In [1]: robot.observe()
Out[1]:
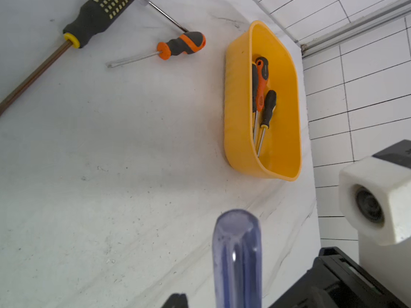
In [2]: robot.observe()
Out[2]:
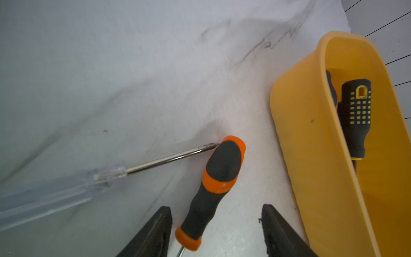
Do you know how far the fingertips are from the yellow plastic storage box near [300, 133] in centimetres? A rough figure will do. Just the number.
10
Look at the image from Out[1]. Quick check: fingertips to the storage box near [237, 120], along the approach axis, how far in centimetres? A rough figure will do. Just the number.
29
